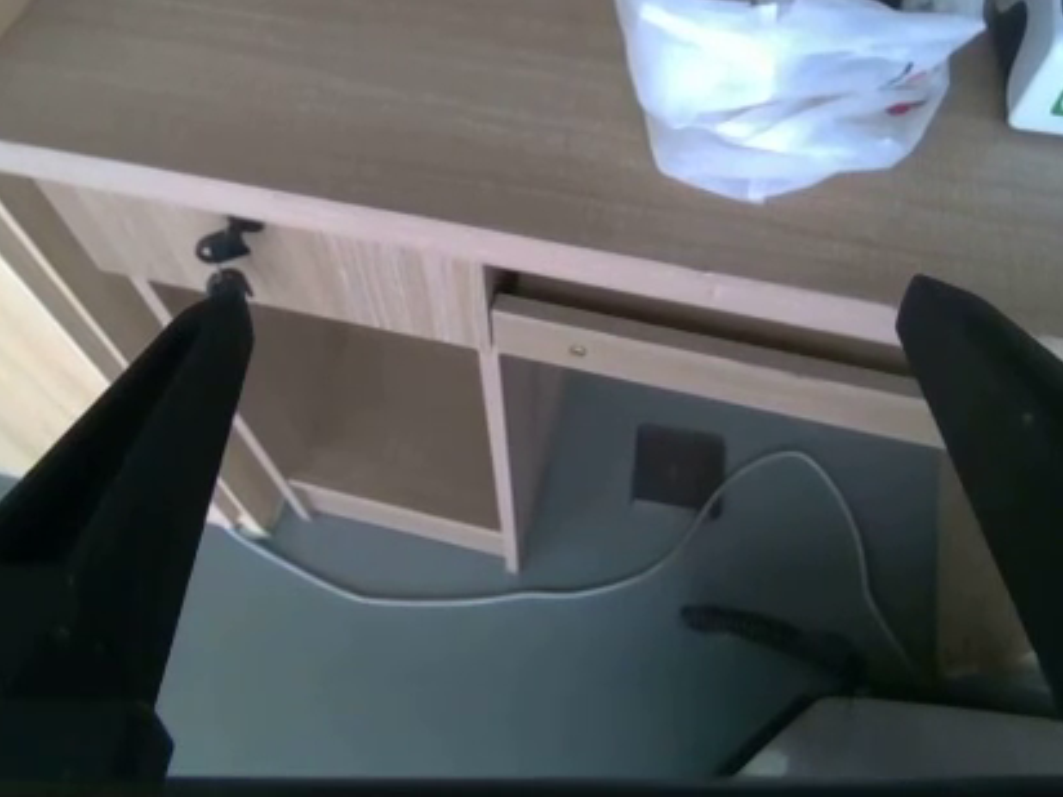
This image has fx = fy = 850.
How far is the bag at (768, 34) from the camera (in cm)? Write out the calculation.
Physical span ≈ 16.3 cm
Endpoints: (625, 34), (976, 34)
Span in pixels = 976 - 625 = 351 px
Distance = focal length × physical span / span in pixels = 850 × 16.3 / 351 = 39.5 cm
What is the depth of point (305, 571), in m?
1.101
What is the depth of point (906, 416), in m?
0.517
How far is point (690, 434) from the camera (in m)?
1.147
